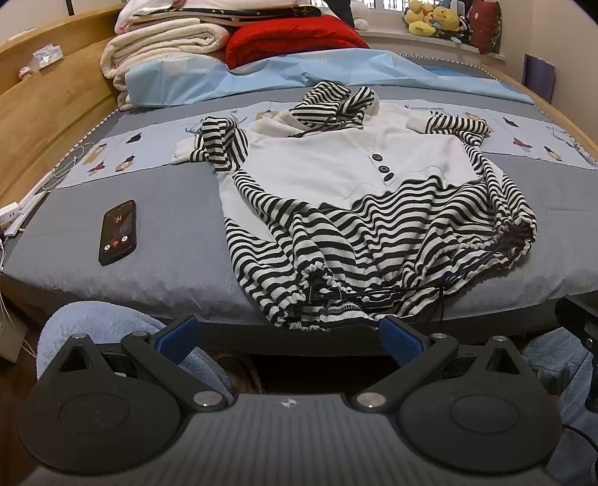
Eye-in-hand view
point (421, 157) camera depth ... 0.482m
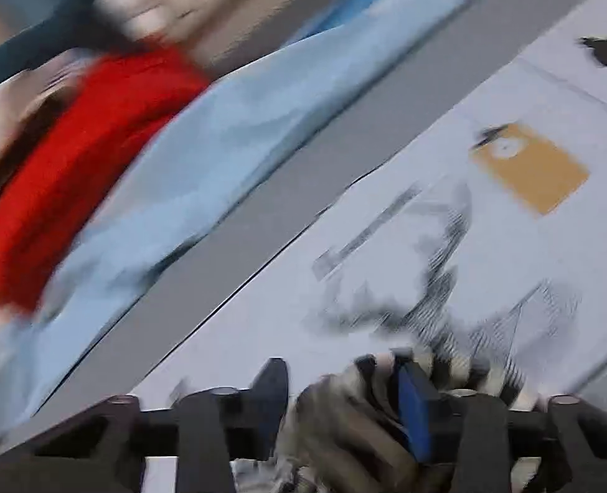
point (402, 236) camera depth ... 0.430m
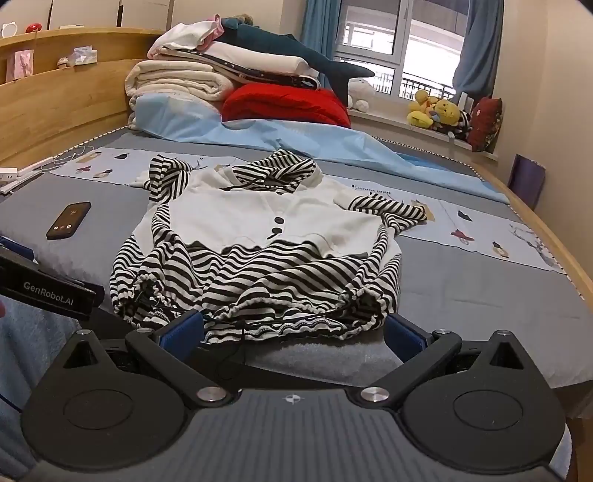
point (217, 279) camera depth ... 0.379m
